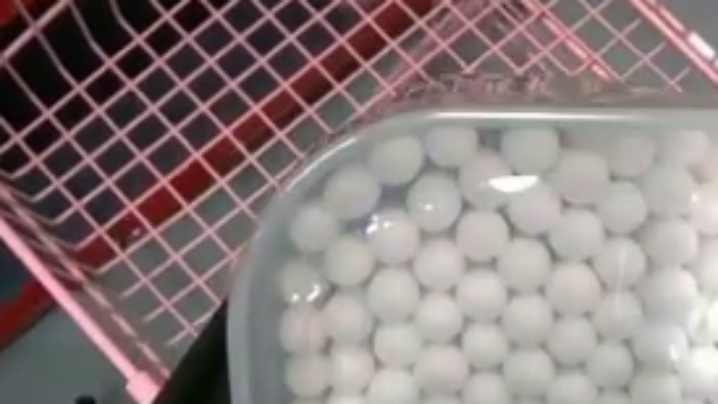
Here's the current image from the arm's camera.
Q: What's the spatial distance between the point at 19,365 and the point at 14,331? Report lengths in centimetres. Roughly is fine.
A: About 5 cm
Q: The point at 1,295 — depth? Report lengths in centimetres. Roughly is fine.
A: About 112 cm
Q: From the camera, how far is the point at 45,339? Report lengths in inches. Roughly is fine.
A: About 47 in
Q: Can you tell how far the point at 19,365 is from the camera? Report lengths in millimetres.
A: About 1199 mm
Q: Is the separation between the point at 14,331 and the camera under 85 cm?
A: Nope
